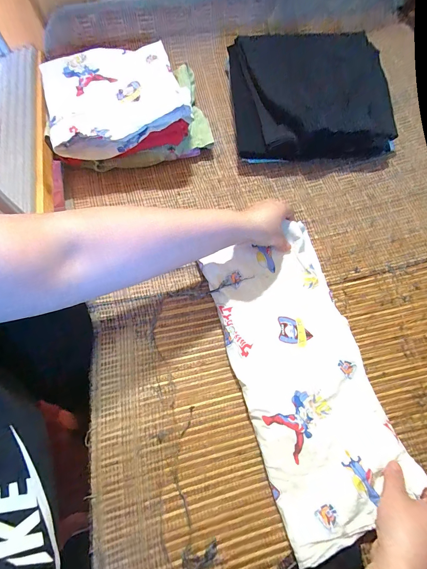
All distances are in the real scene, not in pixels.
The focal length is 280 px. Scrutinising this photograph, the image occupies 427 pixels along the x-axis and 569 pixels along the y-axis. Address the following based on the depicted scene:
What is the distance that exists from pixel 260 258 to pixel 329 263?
11.5 centimetres

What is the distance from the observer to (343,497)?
330mm

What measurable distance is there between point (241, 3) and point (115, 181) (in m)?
0.43

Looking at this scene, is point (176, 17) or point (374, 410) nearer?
point (374, 410)

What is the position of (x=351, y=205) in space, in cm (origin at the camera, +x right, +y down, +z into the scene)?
(23.4, -13.4, 47.8)

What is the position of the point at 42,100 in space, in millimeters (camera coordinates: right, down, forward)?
(-269, -290, 444)

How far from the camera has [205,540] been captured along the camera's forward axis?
0.32 m

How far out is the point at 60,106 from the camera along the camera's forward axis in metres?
0.41

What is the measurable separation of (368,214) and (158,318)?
384 millimetres

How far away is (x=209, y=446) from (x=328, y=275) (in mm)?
299

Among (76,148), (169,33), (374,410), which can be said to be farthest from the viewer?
(169,33)

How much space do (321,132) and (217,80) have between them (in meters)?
0.27

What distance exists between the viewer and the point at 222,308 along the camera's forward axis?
0.40 m

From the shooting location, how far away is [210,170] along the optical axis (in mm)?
493

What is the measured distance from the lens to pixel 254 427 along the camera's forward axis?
1.182ft

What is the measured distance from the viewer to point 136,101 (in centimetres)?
41.0

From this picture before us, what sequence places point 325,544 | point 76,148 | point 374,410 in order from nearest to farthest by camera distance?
point 325,544
point 374,410
point 76,148

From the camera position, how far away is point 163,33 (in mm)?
524

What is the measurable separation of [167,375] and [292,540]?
0.23 m

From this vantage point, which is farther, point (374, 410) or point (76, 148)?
point (76, 148)

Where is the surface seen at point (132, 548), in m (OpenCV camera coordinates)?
(-0.089, 0.289, 0.307)

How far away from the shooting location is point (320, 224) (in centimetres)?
46.8

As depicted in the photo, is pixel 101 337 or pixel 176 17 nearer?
pixel 101 337
